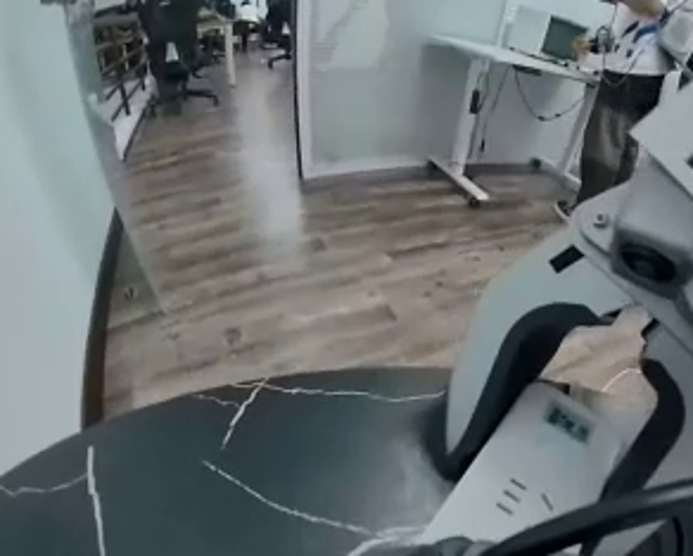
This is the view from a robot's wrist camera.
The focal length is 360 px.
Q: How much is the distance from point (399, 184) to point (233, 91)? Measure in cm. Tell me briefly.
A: It comes to 248 cm.
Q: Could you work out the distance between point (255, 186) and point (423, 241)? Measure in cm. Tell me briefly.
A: 98 cm or so.
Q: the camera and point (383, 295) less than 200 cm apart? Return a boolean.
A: true
